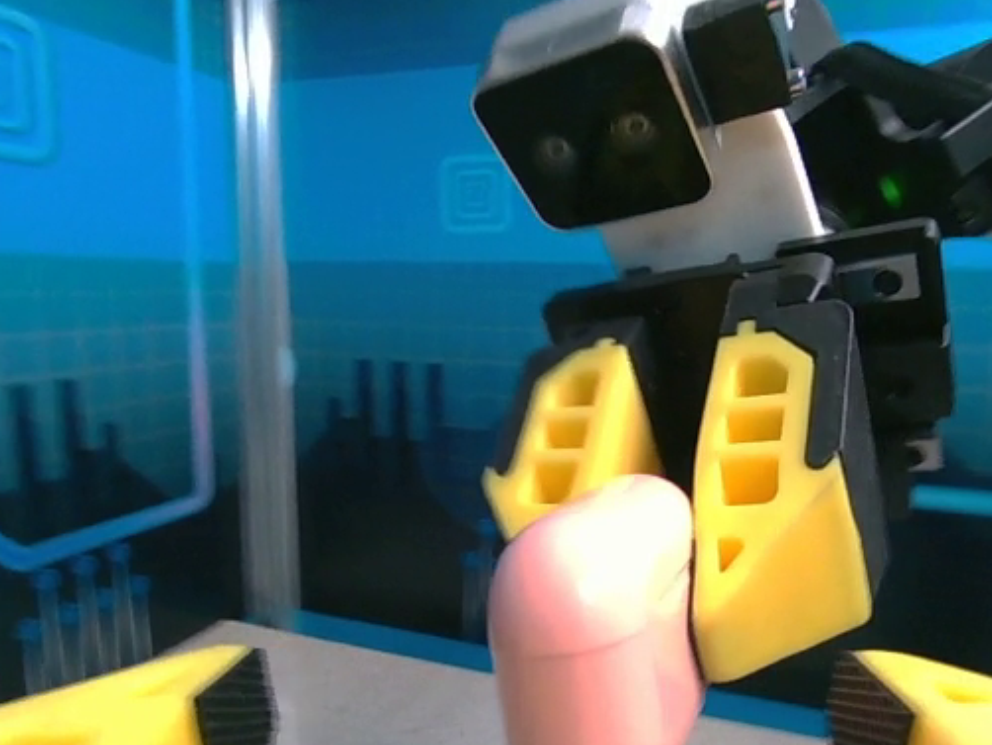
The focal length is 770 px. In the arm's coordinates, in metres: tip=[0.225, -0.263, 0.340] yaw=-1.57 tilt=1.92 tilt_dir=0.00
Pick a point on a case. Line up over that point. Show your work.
Case: at (587, 670)
Where the gripper would land: below the image
Gap right in the image ≈ 0.005 m
Gap up in the image ≈ 0.008 m
Image right, in the arm's axes = (cos(yaw), sin(yaw)) = (cos(-1.57), sin(-1.57)) = (0.001, -1.000)
Image up, in the arm's axes = (-sin(yaw), cos(yaw)) = (1.000, 0.001)
Move = gap right × image right + gap up × image up = 0.005 × (0.001, -1.000) + 0.008 × (1.000, 0.001) = (0.008, -0.005) m
Target = tip + move = (0.225, -0.263) + (0.008, -0.005) = (0.233, -0.268) m
Length of the move = √(0.008² + (-0.005)²) = 0.009 m
Lined up already (within 0.02 m)? 0.009 < 0.02, so yes
